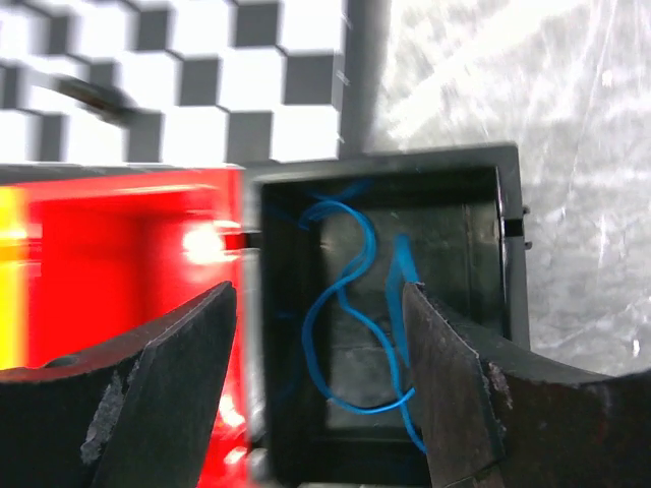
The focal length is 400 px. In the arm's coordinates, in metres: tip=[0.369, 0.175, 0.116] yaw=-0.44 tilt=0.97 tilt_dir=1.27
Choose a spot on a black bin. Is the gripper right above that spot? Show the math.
Black bin: at (453, 198)
Where the gripper would land: (359, 284)
Error right in the image ≈ 0.056 m
Error up in the image ≈ 0.048 m
Image right, in the arm's axes = (cos(yaw), sin(yaw)) = (cos(-0.44), sin(-0.44)) = (0.905, -0.426)
Image up, in the arm's axes = (-sin(yaw), cos(yaw)) = (0.426, 0.905)
Move = error right · image right + error up · image up = 0.056 · (0.905, -0.426) + 0.048 · (0.426, 0.905) = (0.071, 0.020) m
Goal = tip + move = (0.369, 0.175) + (0.071, 0.020) = (0.440, 0.195) m
Distance to move = √(0.071² + 0.020²) = 0.074 m
Lined up (within 0.02 m)? 0.074 ≥ 0.02, so no
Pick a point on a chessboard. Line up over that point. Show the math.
Chessboard: at (234, 81)
Where the gripper would land: (359, 284)
Error right in the image ≈ -0.073 m
Error up in the image ≈ 0.124 m
Image right, in the arm's axes = (cos(yaw), sin(yaw)) = (cos(-0.44), sin(-0.44)) = (0.905, -0.426)
Image up, in the arm's axes = (-sin(yaw), cos(yaw)) = (0.426, 0.905)
Move = error right · image right + error up · image up = -0.073 · (0.905, -0.426) + 0.124 · (0.426, 0.905) = (-0.013, 0.143) m
Goal = tip + move = (0.369, 0.175) + (-0.013, 0.143) = (0.356, 0.318) m
Distance to move = √((-0.013)² + 0.143²) = 0.144 m
Already lined up (within 0.02 m)? 0.144 ≥ 0.02, so no
